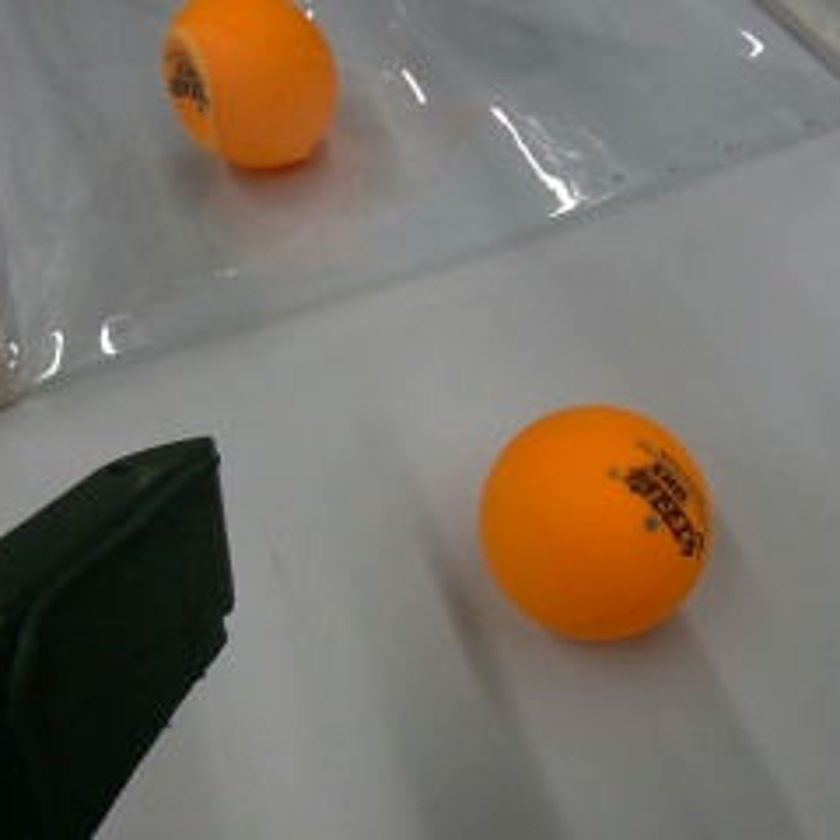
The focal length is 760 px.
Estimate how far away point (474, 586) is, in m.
0.145
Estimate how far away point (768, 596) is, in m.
0.144
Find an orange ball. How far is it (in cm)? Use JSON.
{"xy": [596, 516], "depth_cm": 11.3}
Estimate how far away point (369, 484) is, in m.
0.154
